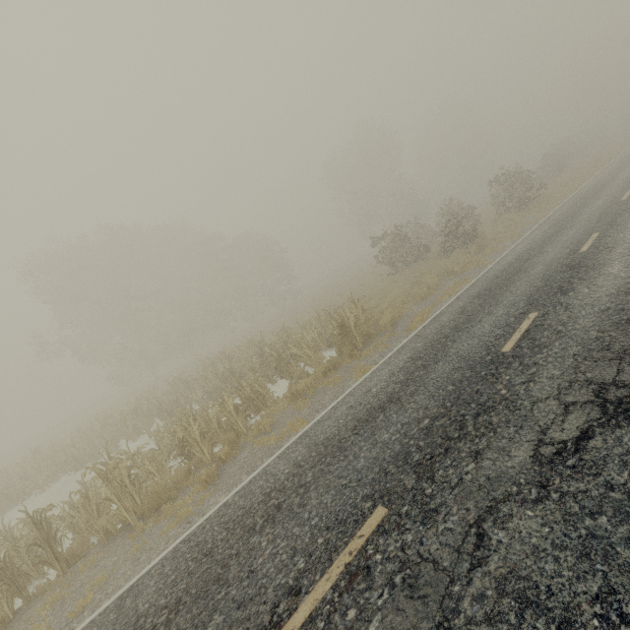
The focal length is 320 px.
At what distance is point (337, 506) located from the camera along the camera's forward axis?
4711 millimetres

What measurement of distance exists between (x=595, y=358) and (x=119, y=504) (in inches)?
409

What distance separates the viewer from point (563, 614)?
8.23 feet

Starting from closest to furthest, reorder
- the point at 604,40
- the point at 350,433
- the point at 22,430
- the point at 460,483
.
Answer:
the point at 460,483 < the point at 350,433 < the point at 604,40 < the point at 22,430

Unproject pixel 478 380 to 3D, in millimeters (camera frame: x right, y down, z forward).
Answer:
(3083, 1231, 5926)

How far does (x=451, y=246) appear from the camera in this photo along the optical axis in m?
21.6

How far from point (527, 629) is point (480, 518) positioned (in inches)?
40.5

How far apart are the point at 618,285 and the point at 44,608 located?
13539 mm

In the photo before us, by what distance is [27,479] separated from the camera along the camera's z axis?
1730 cm

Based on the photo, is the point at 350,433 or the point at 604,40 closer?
the point at 350,433

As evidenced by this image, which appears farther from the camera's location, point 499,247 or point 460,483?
point 499,247

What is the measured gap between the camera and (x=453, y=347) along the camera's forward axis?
7.74 meters

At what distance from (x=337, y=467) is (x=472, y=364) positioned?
3474 mm

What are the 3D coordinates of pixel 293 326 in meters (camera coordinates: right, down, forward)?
(-1.65, 0.88, 24.48)

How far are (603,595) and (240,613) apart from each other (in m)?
3.75

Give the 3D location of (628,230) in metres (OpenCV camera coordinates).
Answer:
(9.24, -2.48, 9.28)

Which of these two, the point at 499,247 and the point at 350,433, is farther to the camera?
the point at 499,247

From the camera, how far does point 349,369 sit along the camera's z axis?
1061 cm

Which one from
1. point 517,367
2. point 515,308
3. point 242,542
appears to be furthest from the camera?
point 515,308

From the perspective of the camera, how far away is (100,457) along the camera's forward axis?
17078 mm

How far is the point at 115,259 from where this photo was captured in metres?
31.6

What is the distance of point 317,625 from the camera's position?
3.28 m

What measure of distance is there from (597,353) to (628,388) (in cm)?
101
